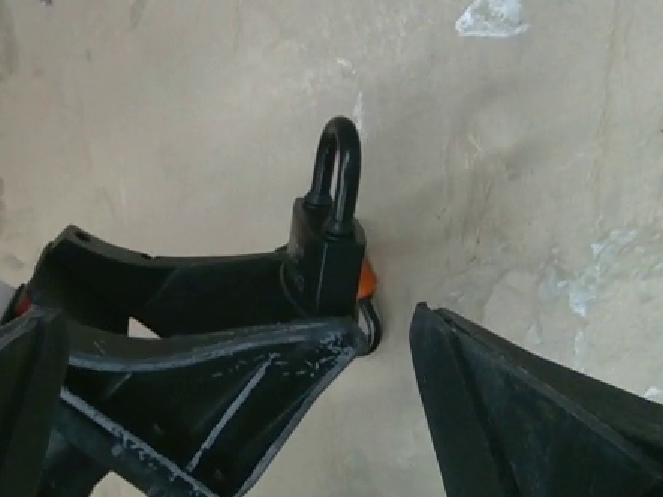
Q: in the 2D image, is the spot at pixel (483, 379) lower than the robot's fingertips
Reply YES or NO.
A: YES
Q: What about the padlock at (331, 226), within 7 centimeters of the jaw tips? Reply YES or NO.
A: NO
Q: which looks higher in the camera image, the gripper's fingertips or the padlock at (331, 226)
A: the padlock at (331, 226)
